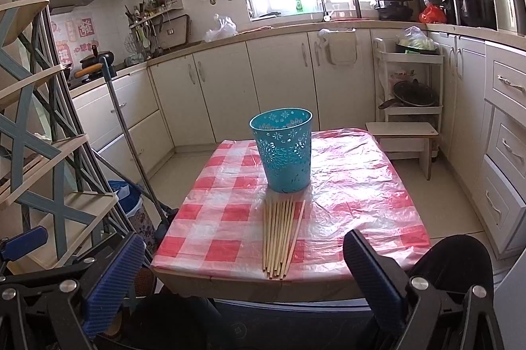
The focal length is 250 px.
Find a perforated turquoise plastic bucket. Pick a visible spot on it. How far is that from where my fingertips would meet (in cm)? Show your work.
Where the fingertips would meet: at (245, 233), depth ≈ 12.9 cm
Perforated turquoise plastic bucket: at (282, 130), depth ≈ 45.1 cm
Ahead = object depth − fingertip depth = 45.1 − 12.9 = 32.2 cm
Right of the fingertips ≈ 7.2 cm
Down from the fingertips ≈ -10.3 cm
Straight-line distance = √(ahead² + right² + down²) = √(32.2² + 7.2² + (-10.3)²) = 34.6 cm
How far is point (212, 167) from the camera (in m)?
0.70
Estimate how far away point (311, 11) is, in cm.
158.2
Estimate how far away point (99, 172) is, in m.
0.67
